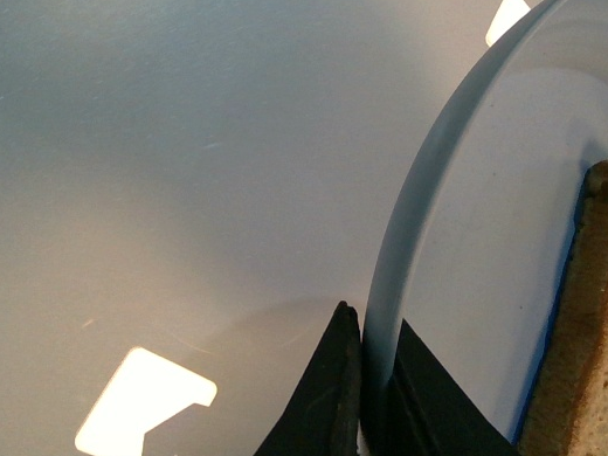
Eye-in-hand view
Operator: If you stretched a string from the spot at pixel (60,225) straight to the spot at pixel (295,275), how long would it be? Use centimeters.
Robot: 13.1 cm
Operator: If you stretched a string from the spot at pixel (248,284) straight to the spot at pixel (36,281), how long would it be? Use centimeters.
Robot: 10.7 cm
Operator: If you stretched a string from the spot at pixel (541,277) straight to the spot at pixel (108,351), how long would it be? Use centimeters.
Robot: 20.6 cm
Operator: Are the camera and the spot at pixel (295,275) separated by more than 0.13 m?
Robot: yes
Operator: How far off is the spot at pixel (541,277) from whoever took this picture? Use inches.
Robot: 5.5 in
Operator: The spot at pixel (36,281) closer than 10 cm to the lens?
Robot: no
